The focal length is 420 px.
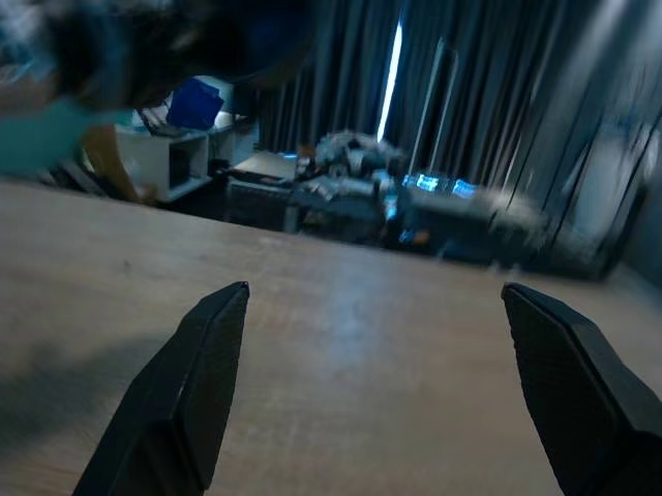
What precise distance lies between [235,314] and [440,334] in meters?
0.306

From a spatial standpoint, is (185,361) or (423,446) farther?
(423,446)

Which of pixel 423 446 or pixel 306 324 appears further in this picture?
pixel 306 324

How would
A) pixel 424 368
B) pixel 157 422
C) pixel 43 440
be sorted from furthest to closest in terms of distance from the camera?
pixel 424 368
pixel 43 440
pixel 157 422

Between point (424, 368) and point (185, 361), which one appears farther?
point (424, 368)

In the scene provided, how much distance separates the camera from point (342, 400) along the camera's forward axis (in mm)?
274

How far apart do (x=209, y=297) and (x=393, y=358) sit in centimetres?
25.4

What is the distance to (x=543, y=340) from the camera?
8.8cm

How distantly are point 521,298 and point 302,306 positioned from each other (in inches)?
11.53

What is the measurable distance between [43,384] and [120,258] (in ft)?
0.582

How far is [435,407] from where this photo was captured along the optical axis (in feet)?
0.922

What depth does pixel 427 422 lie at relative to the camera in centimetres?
26.7

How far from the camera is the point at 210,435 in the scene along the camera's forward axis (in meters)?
0.077

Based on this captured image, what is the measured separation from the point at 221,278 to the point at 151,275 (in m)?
0.063

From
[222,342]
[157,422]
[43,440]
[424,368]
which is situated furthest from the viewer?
[424,368]

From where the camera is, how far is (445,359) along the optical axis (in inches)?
13.21

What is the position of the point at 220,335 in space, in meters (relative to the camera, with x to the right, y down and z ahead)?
(-0.022, 0.018, 0.085)

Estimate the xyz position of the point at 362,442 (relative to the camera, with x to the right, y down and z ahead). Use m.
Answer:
(0.018, 0.116, 0.243)

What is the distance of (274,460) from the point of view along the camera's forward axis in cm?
22.2

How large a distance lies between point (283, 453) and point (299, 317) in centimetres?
14.1

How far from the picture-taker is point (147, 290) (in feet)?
1.178

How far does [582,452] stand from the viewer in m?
0.074

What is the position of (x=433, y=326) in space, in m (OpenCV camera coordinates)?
(0.093, 0.075, 0.381)
